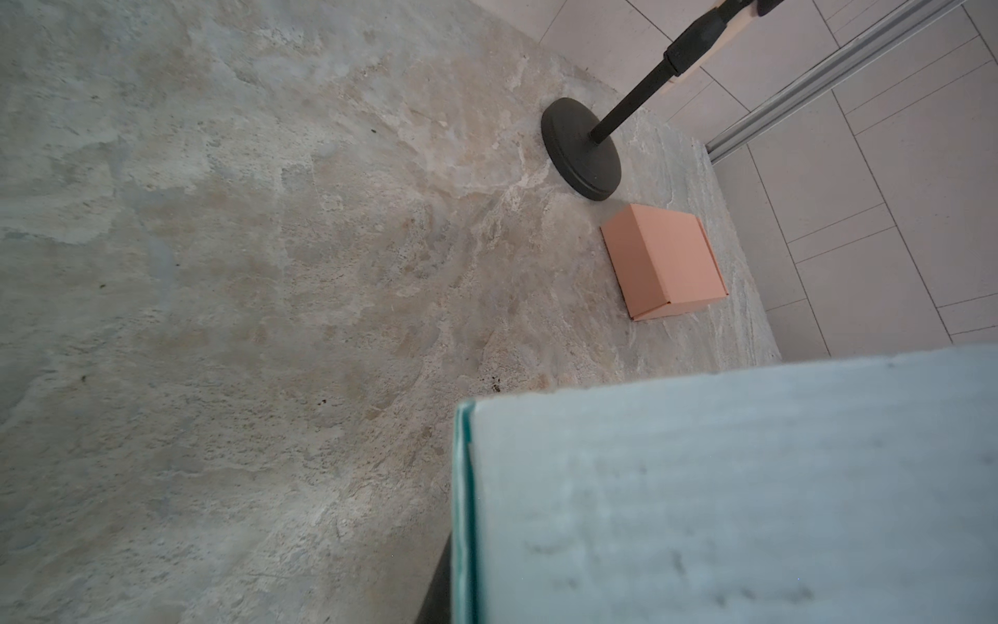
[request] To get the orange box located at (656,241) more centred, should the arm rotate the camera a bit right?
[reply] Yes.
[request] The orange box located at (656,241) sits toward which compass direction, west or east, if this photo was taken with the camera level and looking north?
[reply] East.
